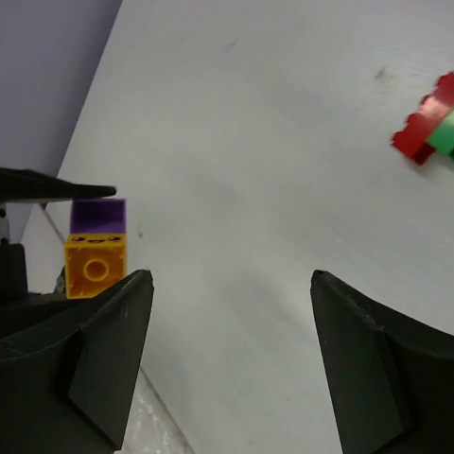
Question: Which of the purple brick located at <94, 215> or the green brick located at <448, 136> would a wiper moving downward from the image's top border reach sooner? Format: JSON
Answer: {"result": "the green brick"}

Question: To tow the purple brick located at <94, 215> toward the nearer side edge of the picture, do you pull it left? Format: JSON
Answer: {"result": "yes"}

Question: Swinging the camera right or left: which one points it more at the green brick located at <448, 136>? Format: JSON
Answer: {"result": "right"}

Question: To slide the green brick located at <448, 136> toward the purple brick located at <94, 215>, which way should I push it, left or right, from the camera's view? Format: JSON
Answer: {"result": "left"}

Question: If the picture loses rows of pixels from its top, does the purple brick located at <94, 215> outlast the green brick located at <448, 136>? Format: JSON
Answer: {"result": "yes"}

